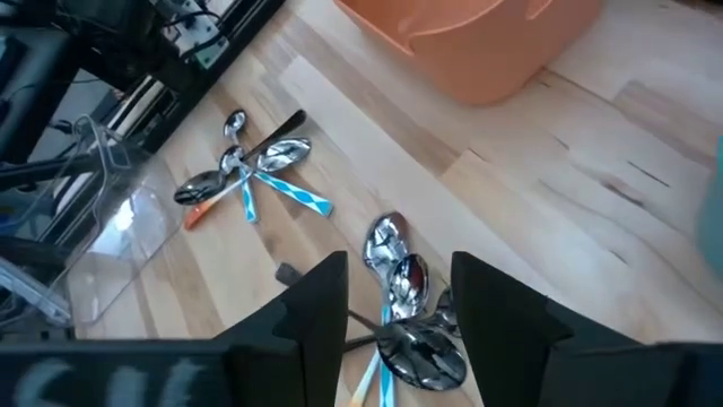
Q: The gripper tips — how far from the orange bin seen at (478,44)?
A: Approx. 18.7 cm.
